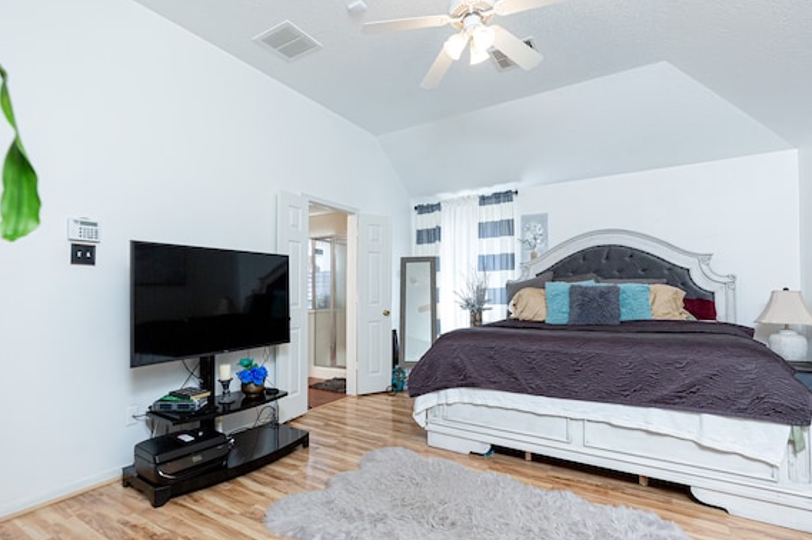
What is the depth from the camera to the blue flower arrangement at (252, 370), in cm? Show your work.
Edges: (236, 373), (268, 373)
Physical size across the view ≈ 23.2 cm
Size in the image = 268 - 236 = 32 px
Focal length ≈ 420 px
Distance = focal length × physical size / size in the image = 420 × 23.2 / 32 = 304.5 cm
